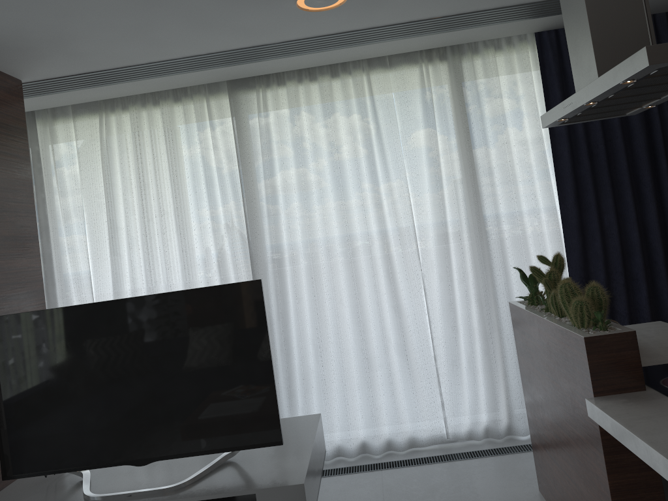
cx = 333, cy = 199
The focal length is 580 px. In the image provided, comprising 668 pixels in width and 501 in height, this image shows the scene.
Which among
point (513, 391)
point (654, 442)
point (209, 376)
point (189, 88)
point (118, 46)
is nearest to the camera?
point (654, 442)

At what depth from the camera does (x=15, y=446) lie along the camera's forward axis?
2.49m

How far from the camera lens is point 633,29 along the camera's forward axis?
2315 mm

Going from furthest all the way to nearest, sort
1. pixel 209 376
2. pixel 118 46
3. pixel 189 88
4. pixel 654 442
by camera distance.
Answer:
pixel 189 88 → pixel 118 46 → pixel 209 376 → pixel 654 442

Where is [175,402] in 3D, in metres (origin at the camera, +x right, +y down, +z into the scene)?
(-0.68, 0.87, 2.47)

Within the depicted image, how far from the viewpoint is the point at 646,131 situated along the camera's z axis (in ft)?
12.0

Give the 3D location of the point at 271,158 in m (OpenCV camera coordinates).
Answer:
(-0.41, -0.27, 3.83)

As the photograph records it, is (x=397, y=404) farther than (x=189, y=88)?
No

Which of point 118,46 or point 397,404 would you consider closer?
point 118,46

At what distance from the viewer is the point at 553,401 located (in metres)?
2.45

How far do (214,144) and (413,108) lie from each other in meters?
1.36

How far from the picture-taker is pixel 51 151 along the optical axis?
3.98m

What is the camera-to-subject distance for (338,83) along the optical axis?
3.89 metres

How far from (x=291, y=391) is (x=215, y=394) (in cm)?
136

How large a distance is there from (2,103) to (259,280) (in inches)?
69.5

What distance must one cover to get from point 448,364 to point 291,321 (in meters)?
1.05

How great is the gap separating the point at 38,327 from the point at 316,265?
1722 mm

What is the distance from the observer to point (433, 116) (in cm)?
376

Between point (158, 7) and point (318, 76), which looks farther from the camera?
point (318, 76)

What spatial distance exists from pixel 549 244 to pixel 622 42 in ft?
5.66

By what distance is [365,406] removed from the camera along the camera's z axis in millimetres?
3728

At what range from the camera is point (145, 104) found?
3981 mm

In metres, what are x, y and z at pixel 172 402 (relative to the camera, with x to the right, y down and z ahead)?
(-0.69, 0.87, 2.47)
